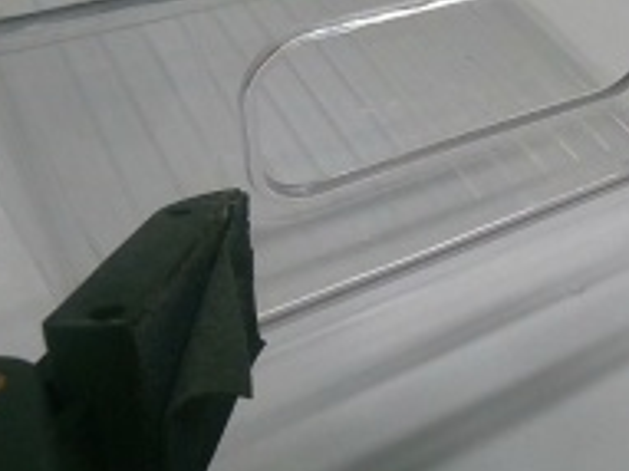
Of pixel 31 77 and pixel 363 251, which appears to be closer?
pixel 31 77

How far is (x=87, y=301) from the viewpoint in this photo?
0.264 feet

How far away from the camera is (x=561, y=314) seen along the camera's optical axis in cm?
15.6

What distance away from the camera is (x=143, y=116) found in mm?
100

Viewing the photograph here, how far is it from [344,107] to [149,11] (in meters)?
0.114

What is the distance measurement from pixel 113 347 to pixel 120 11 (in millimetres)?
38

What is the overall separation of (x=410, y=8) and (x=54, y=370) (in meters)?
0.066

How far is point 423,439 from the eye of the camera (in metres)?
0.138

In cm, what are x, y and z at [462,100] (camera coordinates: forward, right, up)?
(20.0, 4.2, 3.8)

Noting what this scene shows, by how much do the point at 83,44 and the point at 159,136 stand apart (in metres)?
0.018

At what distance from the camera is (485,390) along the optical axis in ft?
0.474

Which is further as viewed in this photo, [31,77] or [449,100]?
[449,100]

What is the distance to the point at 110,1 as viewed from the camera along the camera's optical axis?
0.283 ft

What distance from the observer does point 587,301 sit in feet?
0.518

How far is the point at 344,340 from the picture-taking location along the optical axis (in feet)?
0.501

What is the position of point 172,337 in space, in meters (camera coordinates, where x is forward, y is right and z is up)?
(0.083, -0.015, -0.012)

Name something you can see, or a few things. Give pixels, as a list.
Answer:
- clear plastic bin (288, 74)

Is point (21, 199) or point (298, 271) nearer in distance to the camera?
point (21, 199)
